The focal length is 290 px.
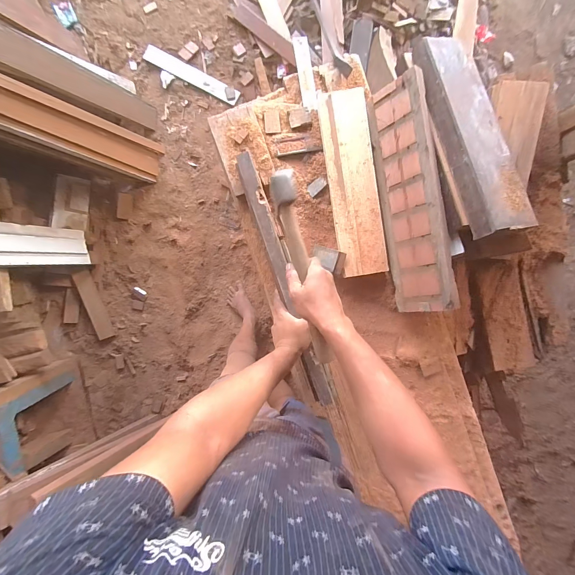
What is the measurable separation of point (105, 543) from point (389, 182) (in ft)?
2.46

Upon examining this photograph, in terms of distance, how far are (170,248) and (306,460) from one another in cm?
117.0

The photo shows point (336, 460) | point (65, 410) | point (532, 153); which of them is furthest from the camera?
point (65, 410)

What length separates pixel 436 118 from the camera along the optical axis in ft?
2.08

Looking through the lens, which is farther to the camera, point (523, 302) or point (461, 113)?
point (523, 302)

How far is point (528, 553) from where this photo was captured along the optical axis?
57.48 inches

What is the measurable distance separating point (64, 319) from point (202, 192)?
2.889 ft

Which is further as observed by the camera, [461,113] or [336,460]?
[461,113]

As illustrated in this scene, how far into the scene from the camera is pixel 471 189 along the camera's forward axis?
0.59 m

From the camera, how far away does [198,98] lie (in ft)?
4.26

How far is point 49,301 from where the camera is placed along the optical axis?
1.31 metres

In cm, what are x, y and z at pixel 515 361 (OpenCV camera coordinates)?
(64.7, 21.0, 81.4)

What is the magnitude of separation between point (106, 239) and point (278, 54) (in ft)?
3.69

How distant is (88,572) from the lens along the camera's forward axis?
177mm

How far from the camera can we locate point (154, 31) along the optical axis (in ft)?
4.13

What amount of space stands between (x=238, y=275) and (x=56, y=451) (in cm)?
109.0

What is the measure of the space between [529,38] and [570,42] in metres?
0.20

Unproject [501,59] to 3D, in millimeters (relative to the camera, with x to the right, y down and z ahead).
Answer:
(1035, -1102, 1385)

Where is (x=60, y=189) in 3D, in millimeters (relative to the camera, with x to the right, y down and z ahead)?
(-1019, -438, 1284)

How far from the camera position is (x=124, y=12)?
1247mm

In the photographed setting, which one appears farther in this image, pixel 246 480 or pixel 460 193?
pixel 460 193

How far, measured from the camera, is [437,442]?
1.173ft

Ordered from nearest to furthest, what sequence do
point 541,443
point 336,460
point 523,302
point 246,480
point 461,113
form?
point 246,480 < point 336,460 < point 461,113 < point 523,302 < point 541,443
